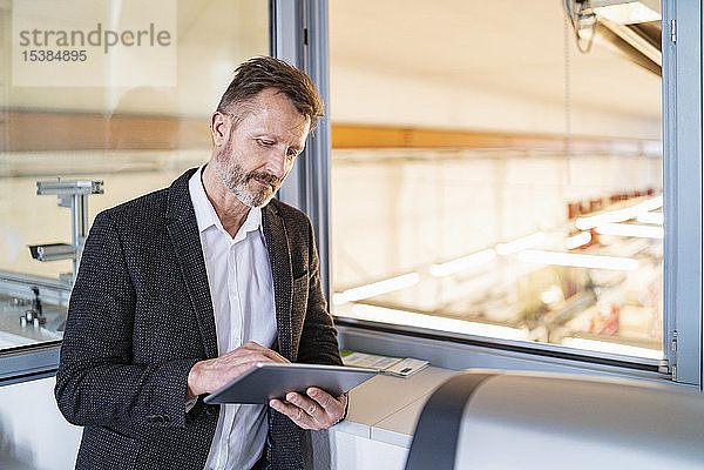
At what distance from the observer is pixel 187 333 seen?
1408 mm

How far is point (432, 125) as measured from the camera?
2252 millimetres

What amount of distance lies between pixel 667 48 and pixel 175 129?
136cm

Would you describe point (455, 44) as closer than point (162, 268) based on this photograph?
No

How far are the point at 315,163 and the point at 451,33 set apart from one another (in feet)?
2.02

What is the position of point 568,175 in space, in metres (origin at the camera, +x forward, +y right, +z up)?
(1.88, 0.60, 0.17)

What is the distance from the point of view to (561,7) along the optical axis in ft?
6.07

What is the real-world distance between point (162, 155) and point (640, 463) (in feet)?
5.56

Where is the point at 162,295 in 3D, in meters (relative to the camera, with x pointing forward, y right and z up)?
(1.40, -0.39, -0.13)

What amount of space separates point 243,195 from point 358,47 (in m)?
1.08

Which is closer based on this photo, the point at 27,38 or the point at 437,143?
the point at 27,38

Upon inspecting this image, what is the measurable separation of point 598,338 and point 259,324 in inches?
35.7

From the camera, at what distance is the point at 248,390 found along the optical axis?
1.20 m

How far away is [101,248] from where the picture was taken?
54.3 inches

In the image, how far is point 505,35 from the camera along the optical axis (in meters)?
1.99

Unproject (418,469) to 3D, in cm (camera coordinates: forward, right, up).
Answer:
(67, 7, -23)

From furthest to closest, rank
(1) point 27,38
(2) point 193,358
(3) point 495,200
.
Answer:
1. (3) point 495,200
2. (1) point 27,38
3. (2) point 193,358

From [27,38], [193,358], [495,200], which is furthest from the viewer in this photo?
[495,200]

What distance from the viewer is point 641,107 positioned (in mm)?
1691

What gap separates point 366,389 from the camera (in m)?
1.85

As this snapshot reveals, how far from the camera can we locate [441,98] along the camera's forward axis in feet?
7.24

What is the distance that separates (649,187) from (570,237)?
0.28 metres
